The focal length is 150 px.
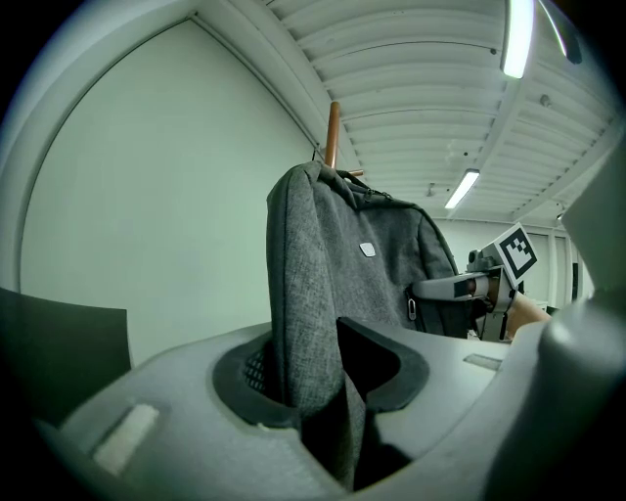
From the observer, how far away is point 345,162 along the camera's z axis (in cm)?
191.2

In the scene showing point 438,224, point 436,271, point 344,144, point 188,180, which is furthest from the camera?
point 438,224

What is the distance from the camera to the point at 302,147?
1343 mm

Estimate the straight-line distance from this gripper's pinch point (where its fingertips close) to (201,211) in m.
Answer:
0.81

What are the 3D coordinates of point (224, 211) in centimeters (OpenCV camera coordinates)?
(-50.1, -20.8, 74.3)

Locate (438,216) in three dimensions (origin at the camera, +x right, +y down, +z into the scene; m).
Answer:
(2.991, -0.769, 2.885)

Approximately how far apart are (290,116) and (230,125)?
2.419 feet

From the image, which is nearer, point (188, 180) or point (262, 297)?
point (188, 180)

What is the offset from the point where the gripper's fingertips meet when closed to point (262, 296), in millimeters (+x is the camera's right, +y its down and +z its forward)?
(-371, 289, 877)

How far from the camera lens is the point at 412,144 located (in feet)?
5.00

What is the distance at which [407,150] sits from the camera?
165.4cm

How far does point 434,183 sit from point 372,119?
172.6cm

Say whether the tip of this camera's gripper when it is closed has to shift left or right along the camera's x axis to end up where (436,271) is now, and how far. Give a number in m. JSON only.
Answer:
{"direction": "right", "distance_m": 0.168}

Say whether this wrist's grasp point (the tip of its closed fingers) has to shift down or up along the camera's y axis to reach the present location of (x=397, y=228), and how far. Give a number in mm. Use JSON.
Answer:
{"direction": "up", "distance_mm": 84}

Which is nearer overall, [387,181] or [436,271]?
[436,271]

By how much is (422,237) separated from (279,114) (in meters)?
1.49

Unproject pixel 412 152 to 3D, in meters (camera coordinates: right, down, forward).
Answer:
(1.403, -1.381, 1.655)

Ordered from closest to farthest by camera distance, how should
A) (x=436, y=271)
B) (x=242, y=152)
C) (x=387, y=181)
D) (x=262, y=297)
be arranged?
(x=436, y=271) < (x=242, y=152) < (x=262, y=297) < (x=387, y=181)

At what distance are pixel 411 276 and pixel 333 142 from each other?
36.9cm

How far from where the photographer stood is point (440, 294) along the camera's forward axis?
15.1 centimetres

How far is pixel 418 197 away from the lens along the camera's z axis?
2695mm

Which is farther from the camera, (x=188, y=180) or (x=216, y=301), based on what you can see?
(x=216, y=301)

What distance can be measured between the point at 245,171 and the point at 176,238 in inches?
22.44

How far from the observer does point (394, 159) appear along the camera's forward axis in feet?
6.29

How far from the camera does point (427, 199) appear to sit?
2.64 m

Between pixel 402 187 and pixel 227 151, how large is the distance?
297.1cm

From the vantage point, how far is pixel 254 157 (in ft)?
2.88
